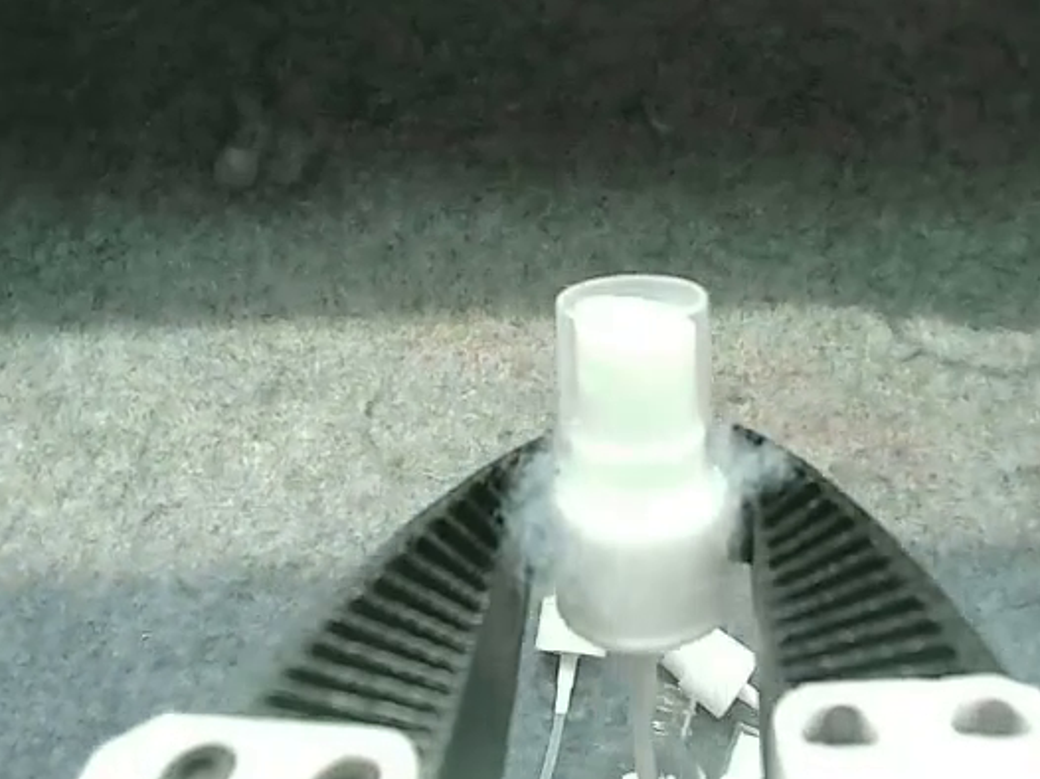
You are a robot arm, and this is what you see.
If a photographer sorted just the bottle @ x=681, y=778 and the white cap @ x=645, y=511 into near and far layers, would the bottle @ x=681, y=778 go in the background or the foreground?
Answer:
the background
In a depth map coloured red for near and blue for far, would the white cap @ x=645, y=511 be bluer than the bottle @ x=681, y=778?
Answer:
no
